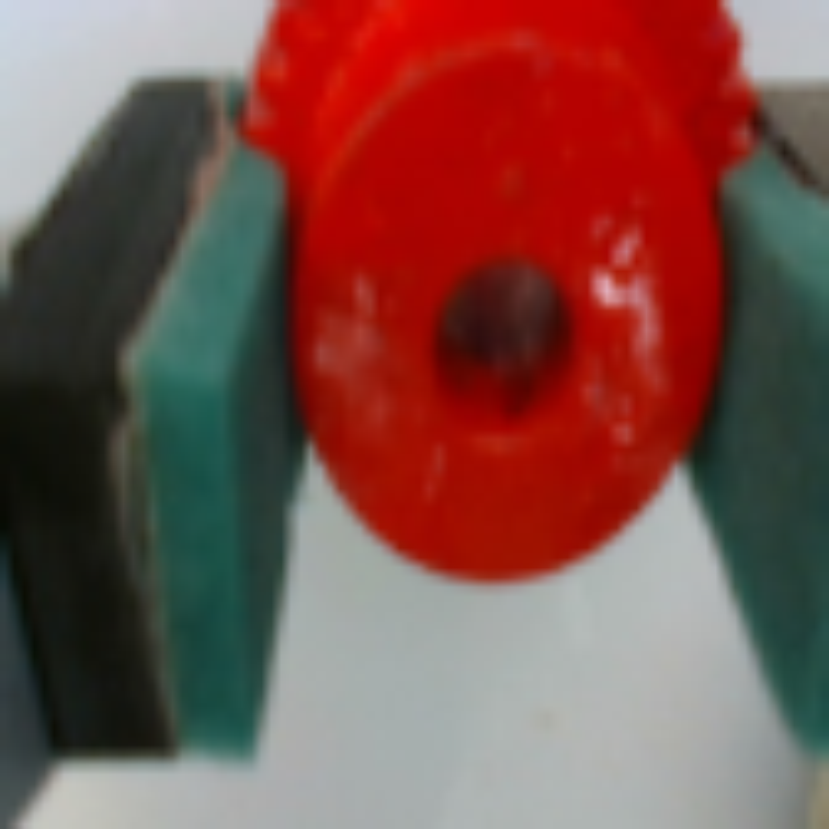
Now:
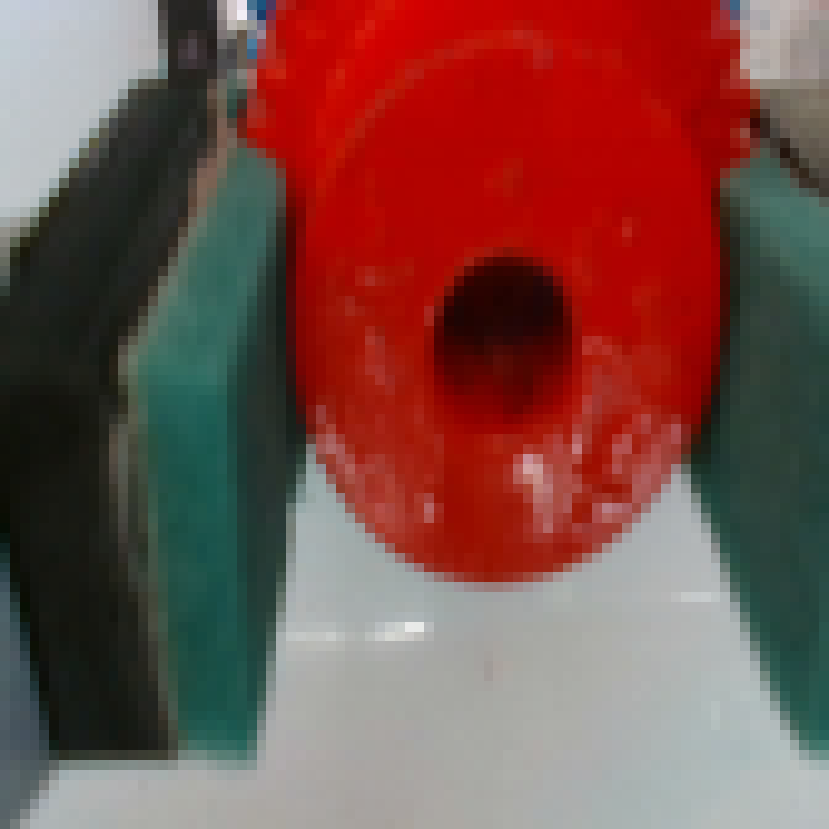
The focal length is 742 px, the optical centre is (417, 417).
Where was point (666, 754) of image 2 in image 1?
[694, 778]
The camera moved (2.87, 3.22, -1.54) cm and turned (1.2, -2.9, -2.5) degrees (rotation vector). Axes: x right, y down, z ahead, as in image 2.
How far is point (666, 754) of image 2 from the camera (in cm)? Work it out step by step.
Match in image 1: (694, 778)
Lens distortion: too large to triangulate
Depth by eye ≈ 40.4 cm
